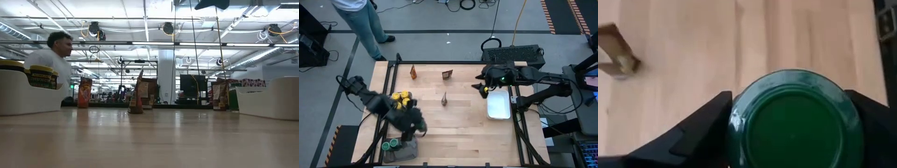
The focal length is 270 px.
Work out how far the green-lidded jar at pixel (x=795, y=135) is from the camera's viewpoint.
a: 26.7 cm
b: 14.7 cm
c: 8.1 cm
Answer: c: 8.1 cm
